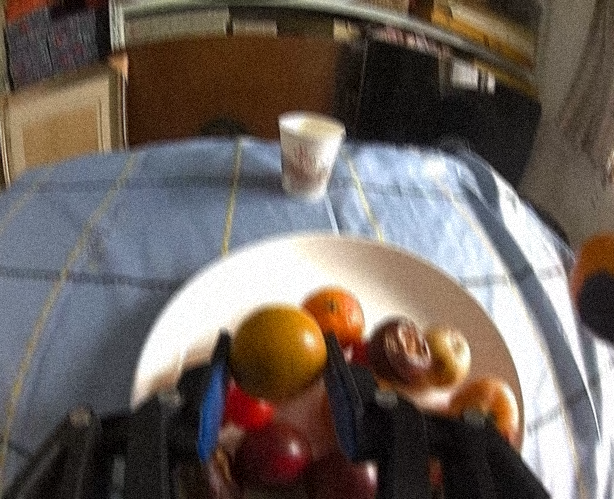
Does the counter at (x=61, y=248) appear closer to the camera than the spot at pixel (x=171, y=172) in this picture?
yes
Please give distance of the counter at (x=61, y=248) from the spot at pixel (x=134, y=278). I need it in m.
0.110
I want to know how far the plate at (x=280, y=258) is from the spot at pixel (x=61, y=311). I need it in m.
0.196
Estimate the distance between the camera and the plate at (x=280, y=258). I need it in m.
0.230
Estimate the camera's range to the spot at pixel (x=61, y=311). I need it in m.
0.187
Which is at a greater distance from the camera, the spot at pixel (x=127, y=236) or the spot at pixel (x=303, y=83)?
spot at pixel (x=303, y=83)
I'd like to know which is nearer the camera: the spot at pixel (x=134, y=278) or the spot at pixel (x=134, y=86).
spot at pixel (x=134, y=278)
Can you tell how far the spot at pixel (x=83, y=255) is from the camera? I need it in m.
0.236
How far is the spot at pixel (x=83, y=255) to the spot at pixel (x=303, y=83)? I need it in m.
1.010
